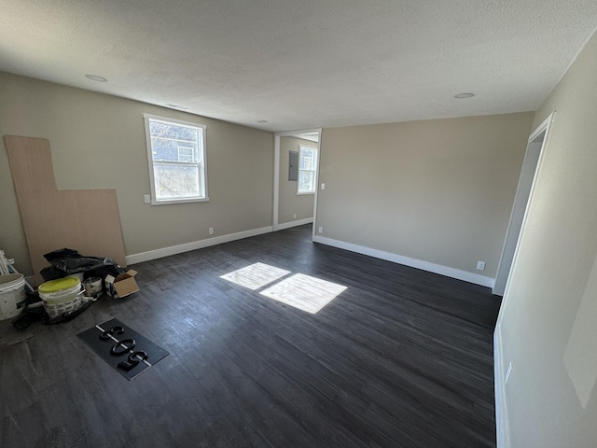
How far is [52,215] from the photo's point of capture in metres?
2.89

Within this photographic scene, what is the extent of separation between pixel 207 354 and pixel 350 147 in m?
4.01

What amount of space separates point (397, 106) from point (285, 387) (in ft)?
10.8

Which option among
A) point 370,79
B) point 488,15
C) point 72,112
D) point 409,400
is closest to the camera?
point 488,15

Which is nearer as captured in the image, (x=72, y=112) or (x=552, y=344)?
(x=552, y=344)

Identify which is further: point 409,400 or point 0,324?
point 0,324

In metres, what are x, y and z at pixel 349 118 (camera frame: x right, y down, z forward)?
(0.83, -1.72, 3.82)

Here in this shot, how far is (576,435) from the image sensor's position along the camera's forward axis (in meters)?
0.70

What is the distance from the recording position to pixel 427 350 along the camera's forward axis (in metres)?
2.12

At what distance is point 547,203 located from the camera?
63.2 inches

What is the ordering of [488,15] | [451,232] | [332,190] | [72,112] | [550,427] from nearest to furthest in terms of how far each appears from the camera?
[550,427] → [488,15] → [72,112] → [451,232] → [332,190]

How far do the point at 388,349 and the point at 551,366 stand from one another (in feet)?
4.15

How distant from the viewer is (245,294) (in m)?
2.90

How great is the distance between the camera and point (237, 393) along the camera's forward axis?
5.33 feet

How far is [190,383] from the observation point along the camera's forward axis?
1.68 m

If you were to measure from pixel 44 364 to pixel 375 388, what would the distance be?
2499mm

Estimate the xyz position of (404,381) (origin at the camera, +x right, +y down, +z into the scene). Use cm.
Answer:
(80, 119, 179)

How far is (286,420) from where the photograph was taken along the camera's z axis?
1.46 meters

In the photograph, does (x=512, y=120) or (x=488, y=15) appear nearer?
(x=488, y=15)

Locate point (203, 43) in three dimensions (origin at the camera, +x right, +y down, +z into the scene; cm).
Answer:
(-69, -131, 171)

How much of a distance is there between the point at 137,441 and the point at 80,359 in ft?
3.22

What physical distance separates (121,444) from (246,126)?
15.9 ft

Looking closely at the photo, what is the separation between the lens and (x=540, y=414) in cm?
98
